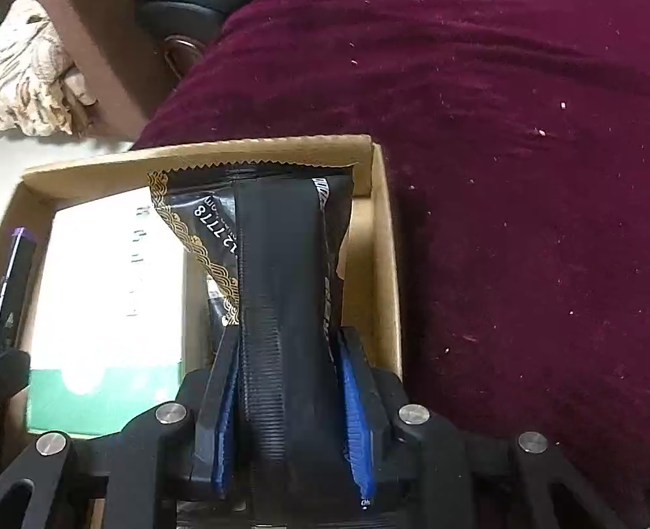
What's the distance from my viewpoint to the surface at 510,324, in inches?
6.0 inches
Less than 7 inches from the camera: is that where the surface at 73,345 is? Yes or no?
yes
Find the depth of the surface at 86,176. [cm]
17.4 centimetres
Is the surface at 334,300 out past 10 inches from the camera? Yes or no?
no
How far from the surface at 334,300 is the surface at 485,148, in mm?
128 millimetres
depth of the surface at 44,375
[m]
0.120 metres
